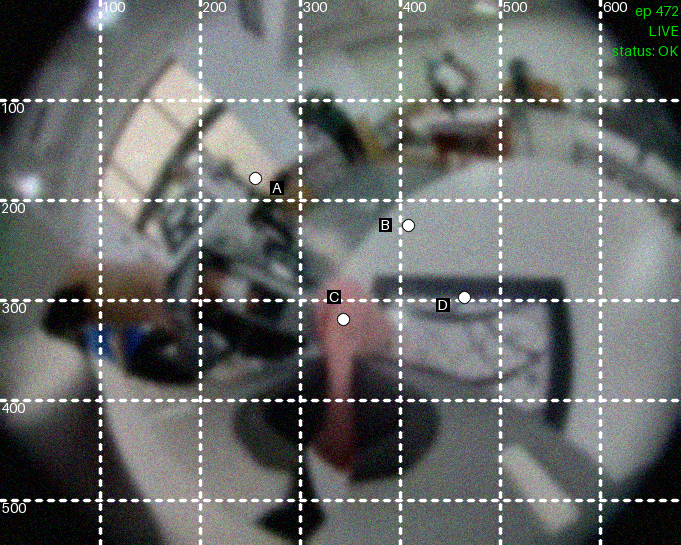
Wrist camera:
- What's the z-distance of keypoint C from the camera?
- 3.6in
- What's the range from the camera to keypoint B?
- 7.5in
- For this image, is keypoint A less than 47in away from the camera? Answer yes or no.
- no
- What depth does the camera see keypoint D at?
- 3.9in
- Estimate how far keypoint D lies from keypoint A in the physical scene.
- 155.7in
